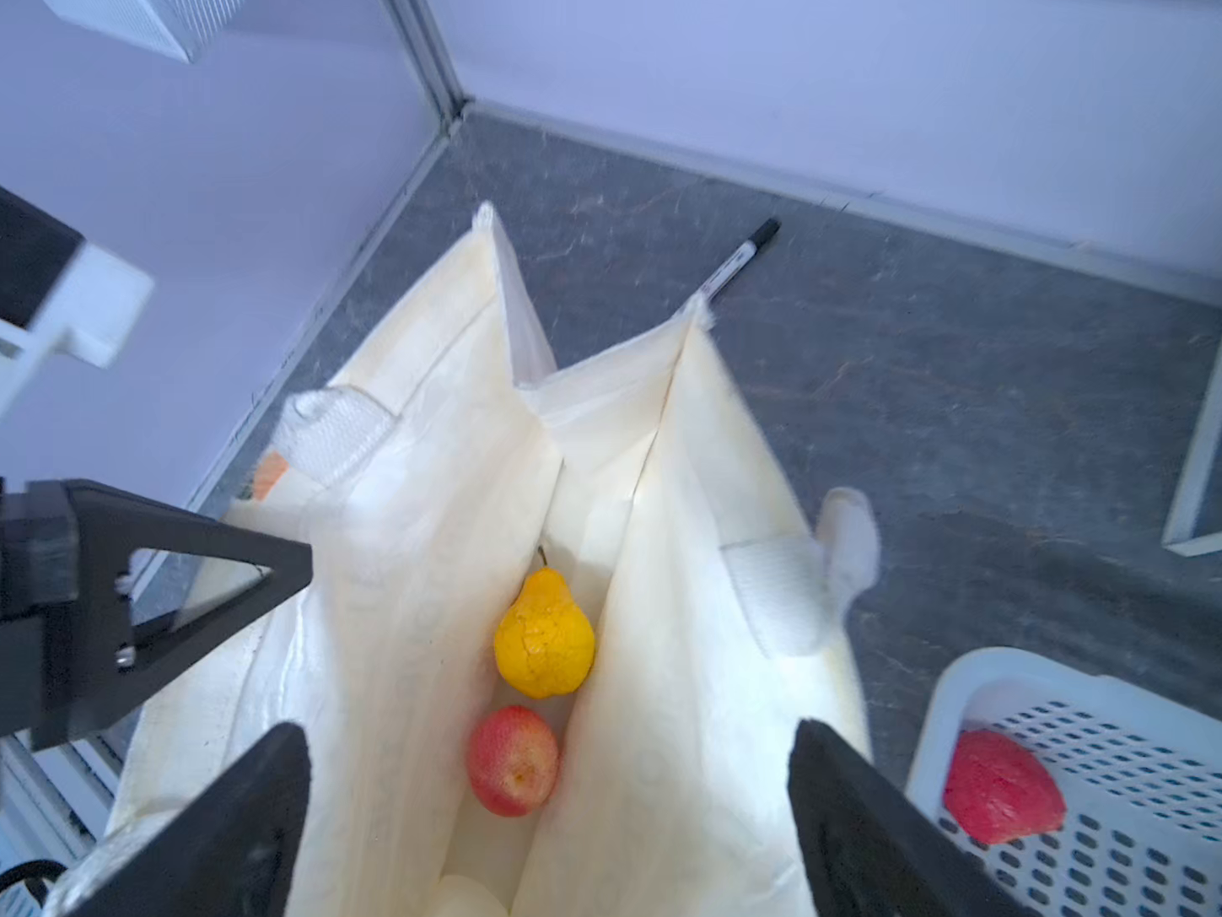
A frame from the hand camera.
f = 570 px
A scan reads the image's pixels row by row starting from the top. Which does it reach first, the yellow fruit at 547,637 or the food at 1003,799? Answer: The yellow fruit
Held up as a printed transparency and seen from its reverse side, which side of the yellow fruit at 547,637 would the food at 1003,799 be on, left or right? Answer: Left
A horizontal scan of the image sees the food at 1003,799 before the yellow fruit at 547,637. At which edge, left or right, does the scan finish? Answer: Left
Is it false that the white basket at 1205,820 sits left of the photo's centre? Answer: Yes
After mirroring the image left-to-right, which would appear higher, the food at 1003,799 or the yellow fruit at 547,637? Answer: The yellow fruit
